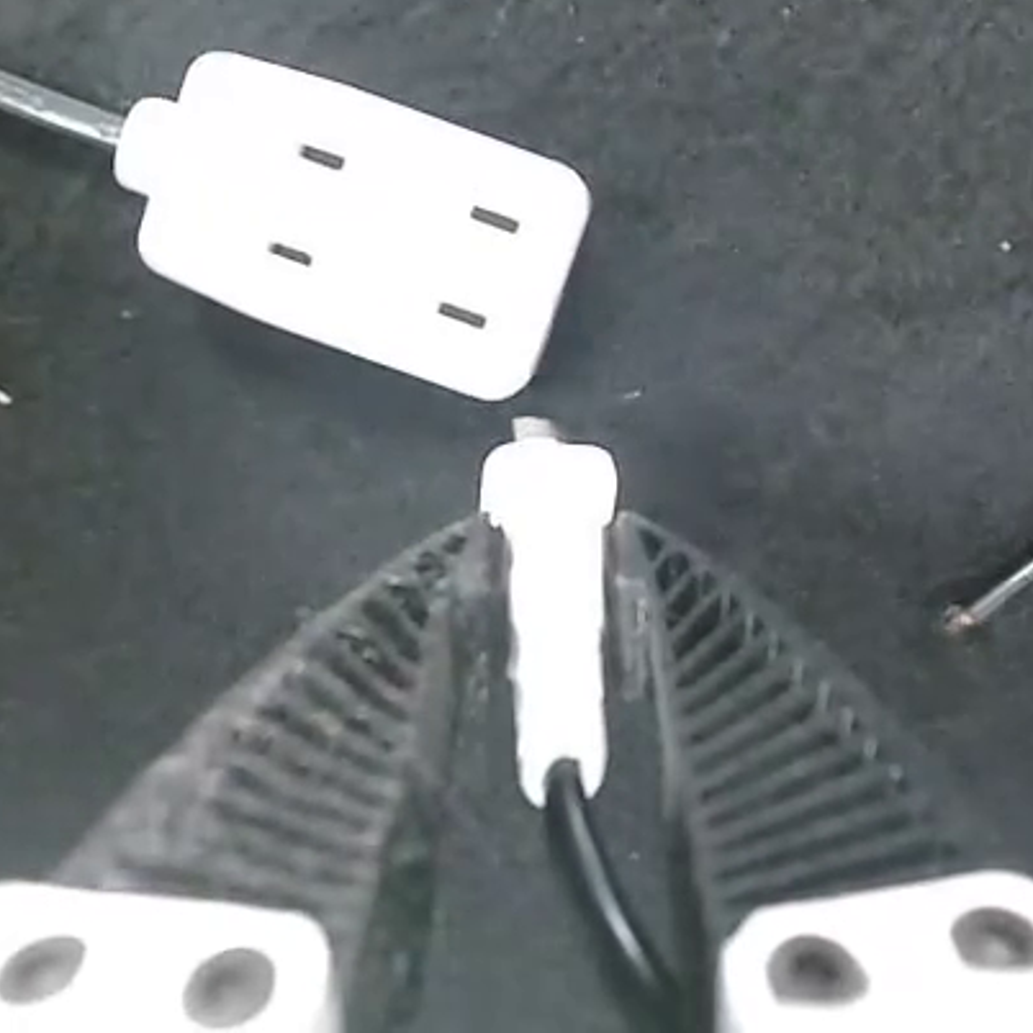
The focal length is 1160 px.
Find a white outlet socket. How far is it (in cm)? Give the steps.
Pixel: (358, 260)
Opposite edges: (121, 136), (558, 296)
Size in the image = sqrt((558 - 121)**2 + (296 - 136)**2) = 465 px
Physical size ~ 5.7 cm
Depth = focal length * physical size / size in the image = 1160 * 5.7 / 465 = 14.2 cm
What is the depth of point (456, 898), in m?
0.17
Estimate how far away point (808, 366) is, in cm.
15.8
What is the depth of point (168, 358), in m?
0.16
